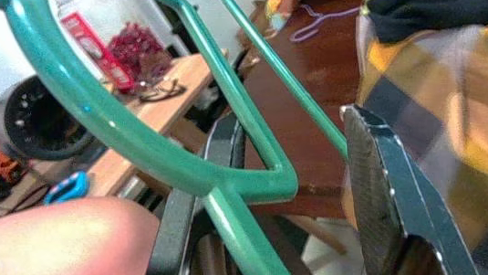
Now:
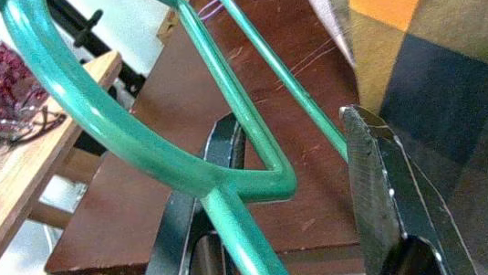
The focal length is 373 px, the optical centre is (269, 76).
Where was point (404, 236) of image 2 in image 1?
on the gripper
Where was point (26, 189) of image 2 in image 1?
hidden
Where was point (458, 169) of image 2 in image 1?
hidden
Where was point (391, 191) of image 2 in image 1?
on the gripper
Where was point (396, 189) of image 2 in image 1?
on the gripper
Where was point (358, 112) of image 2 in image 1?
on the gripper
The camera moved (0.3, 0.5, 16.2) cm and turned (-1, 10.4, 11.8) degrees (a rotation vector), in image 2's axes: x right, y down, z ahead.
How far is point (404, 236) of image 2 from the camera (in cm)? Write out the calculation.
In image 1: it moves with the camera, so can't triangulate
Depth ≈ 6.5 cm
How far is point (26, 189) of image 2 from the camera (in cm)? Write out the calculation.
In image 1: hidden, so can't triangulate
Depth ≈ 41.1 cm
